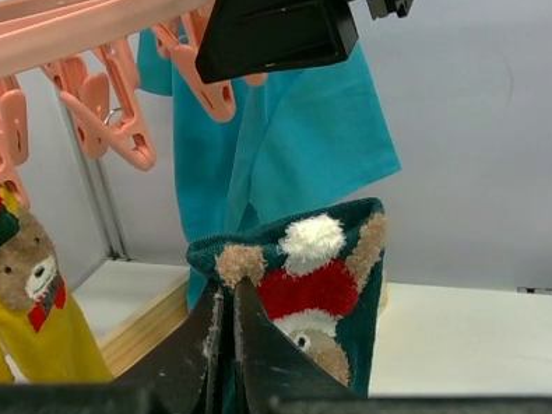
How far back from the lens is the pegs @ [104, 115] in mm? A rough figure will do. Number only.
Answer:
272
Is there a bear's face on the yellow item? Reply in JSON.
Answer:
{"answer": "yes"}
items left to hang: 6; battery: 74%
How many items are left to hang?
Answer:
6 items
Estimate depth: the point at [278, 67]. I need it in mm. A rough figure will do. Number only.
Answer:
236
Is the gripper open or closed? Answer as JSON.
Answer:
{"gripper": "closed"}
The point at [487, 73] farther than the point at [266, 44] by in mm? A rough figure will do. Number only.
Answer:
419
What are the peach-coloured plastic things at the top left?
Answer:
They are clothes pegs hanging from a drying rack.
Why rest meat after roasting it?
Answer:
Resting lets the juices settle back through the meat so it stays moist when cut.
